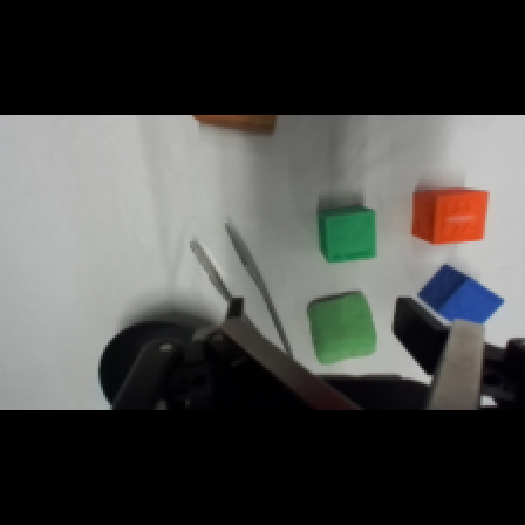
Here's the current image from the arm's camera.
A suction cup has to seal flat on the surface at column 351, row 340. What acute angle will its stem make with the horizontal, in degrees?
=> 78
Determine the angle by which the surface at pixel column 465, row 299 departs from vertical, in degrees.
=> 85
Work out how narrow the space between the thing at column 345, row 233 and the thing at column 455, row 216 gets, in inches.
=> 2.3
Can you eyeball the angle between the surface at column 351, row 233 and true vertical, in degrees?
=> 87
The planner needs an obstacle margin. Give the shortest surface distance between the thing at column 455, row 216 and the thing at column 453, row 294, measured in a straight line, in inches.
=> 1.7
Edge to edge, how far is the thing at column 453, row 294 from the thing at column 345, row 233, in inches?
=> 4.1
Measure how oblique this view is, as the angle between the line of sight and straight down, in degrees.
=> 16
